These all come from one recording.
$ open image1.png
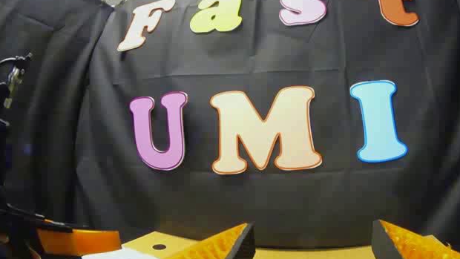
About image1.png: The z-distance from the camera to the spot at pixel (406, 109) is 26.4 inches.
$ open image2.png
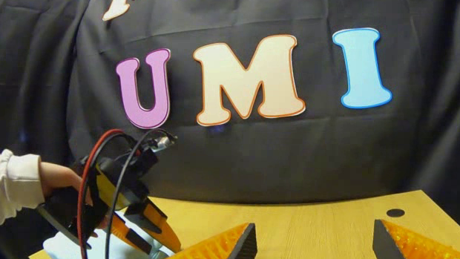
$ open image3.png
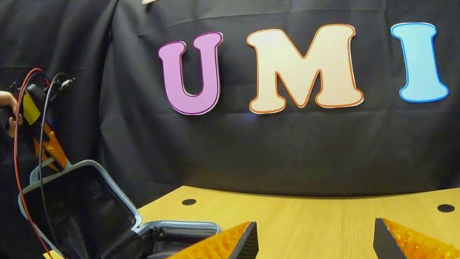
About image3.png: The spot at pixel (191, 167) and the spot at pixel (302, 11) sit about 31.9 inches from each other.
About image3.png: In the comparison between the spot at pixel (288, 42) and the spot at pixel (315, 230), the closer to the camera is the spot at pixel (315, 230).
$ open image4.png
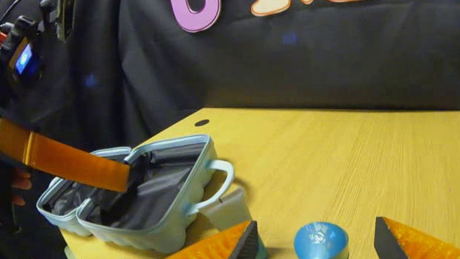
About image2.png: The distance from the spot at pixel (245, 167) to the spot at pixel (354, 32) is 26.4 inches.
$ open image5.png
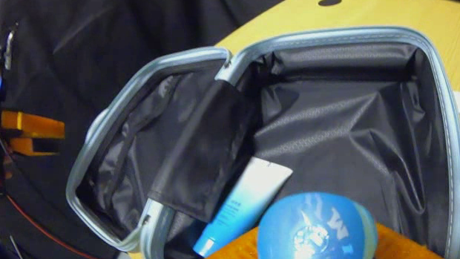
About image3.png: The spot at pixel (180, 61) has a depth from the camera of 37.2 inches.
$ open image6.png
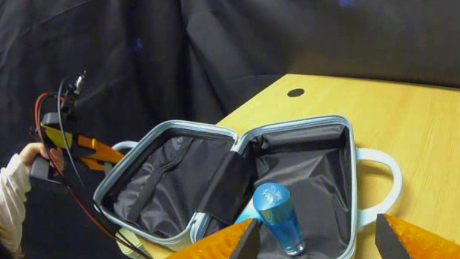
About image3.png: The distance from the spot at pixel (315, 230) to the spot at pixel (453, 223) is 15.7 inches.
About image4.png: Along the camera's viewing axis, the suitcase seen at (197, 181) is 16.7 inches out.
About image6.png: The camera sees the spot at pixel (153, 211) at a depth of 15.8 inches.
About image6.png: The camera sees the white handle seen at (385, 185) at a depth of 13.1 inches.
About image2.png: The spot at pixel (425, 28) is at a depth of 23.6 inches.
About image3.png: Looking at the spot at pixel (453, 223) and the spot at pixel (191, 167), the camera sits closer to the spot at pixel (453, 223).
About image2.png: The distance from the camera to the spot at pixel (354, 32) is 27.5 inches.
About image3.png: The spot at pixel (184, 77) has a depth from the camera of 37.1 inches.
